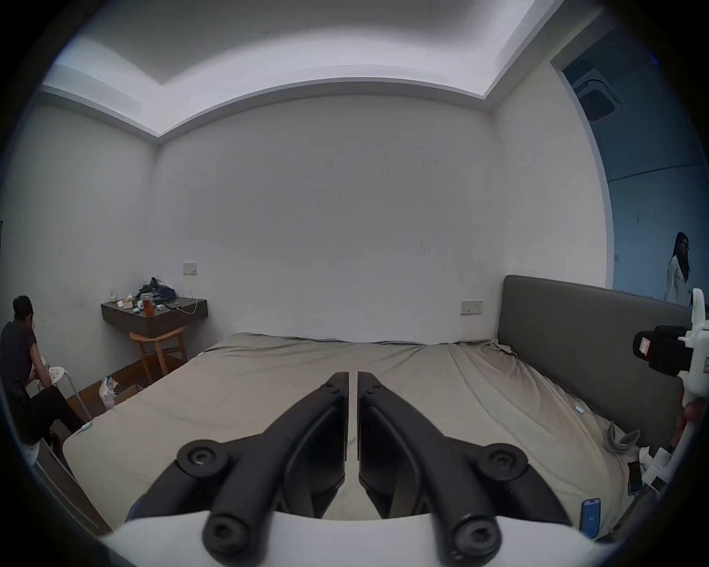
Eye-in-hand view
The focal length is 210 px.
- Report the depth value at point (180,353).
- 47.9 in.
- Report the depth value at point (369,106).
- 46.9 in.
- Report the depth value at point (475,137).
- 46.3 in.
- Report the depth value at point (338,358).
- 44.7 in.
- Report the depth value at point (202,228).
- 52.8 in.
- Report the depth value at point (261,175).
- 50.6 in.
